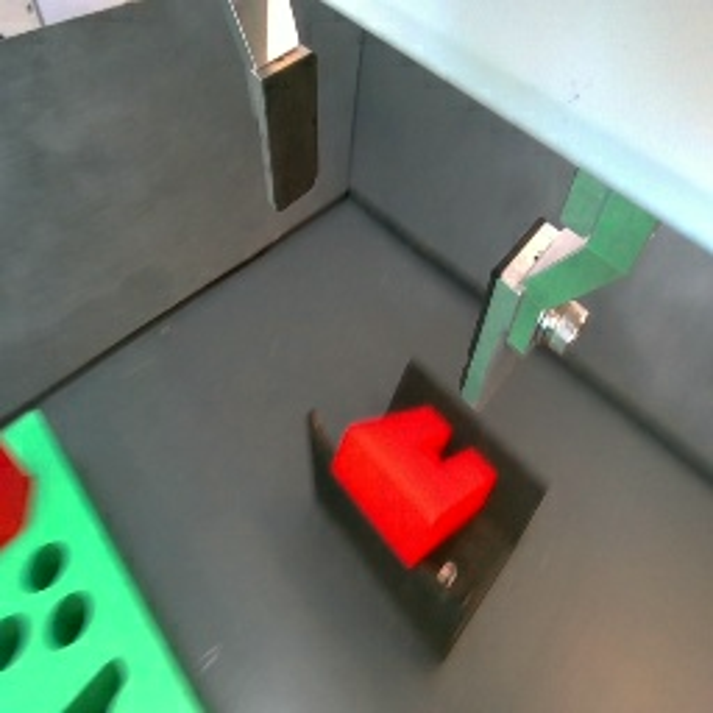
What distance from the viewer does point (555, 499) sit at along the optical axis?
0.321 metres

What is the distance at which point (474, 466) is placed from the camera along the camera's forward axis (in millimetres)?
295

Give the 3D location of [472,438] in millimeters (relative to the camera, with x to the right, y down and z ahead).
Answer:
(89, 43, 313)

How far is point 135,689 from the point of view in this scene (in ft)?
0.701

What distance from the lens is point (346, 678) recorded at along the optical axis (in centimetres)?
26.1

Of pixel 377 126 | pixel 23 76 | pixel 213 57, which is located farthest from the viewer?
pixel 377 126

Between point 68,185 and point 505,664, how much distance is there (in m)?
0.440

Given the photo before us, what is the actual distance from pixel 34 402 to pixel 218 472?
17.2 centimetres

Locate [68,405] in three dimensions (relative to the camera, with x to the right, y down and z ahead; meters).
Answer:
(-0.238, 0.029, 0.368)

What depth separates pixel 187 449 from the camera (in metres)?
0.345

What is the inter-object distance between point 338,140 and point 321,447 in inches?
13.24

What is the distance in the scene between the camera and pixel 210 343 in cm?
40.4

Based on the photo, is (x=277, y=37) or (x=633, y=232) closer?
(x=633, y=232)

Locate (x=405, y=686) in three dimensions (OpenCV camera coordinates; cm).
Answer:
(3.4, 14.7, 25.9)

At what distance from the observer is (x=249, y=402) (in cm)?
36.9

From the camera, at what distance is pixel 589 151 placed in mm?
70

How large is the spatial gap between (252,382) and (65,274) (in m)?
0.177

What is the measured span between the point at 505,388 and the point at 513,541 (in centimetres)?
11.2

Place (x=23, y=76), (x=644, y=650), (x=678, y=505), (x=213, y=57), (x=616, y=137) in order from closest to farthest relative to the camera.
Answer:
(x=616, y=137), (x=644, y=650), (x=678, y=505), (x=23, y=76), (x=213, y=57)

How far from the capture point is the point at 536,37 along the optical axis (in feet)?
0.227

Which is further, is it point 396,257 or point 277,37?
point 396,257

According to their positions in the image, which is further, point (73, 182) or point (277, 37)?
point (73, 182)

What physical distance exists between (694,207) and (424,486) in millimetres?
190
